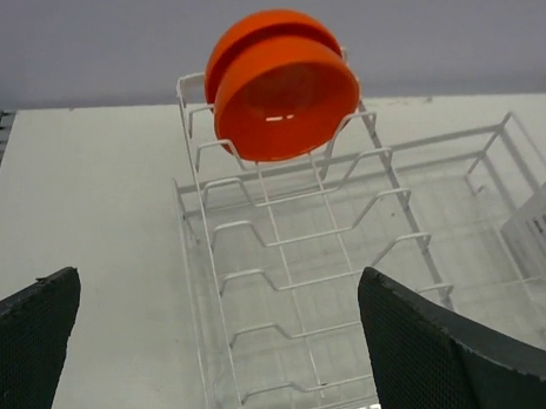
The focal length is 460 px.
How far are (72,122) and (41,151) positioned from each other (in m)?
0.07

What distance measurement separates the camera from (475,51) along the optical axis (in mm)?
682

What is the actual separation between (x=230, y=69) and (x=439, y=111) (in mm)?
483

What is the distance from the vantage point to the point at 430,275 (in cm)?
58.1

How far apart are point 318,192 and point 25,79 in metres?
0.47

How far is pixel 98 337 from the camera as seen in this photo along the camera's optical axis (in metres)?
0.53

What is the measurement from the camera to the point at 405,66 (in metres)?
0.70

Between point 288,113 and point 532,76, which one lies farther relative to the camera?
point 532,76

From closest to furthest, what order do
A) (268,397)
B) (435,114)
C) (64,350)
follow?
(64,350)
(268,397)
(435,114)

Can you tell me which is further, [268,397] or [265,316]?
[265,316]

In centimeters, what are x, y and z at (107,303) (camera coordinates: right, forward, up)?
(-20.6, 55.3, -12.4)

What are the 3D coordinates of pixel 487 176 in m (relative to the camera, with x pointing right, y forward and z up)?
(0.296, 0.656, 0.038)

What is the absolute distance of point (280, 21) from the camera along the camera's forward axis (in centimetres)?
33.2

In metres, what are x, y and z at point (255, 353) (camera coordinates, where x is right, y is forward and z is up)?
(-0.020, 0.528, -0.174)

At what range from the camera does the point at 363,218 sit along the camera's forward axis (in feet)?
2.04

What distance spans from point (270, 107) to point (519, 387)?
0.33m

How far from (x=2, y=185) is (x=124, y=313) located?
28.1 centimetres

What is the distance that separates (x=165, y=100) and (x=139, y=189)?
0.17 m

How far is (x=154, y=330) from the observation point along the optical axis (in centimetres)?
53.8

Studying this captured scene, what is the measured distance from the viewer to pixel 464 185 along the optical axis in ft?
2.13

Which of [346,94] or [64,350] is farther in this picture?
[346,94]

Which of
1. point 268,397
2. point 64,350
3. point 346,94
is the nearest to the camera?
point 64,350

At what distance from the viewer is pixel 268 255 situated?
1.939 ft
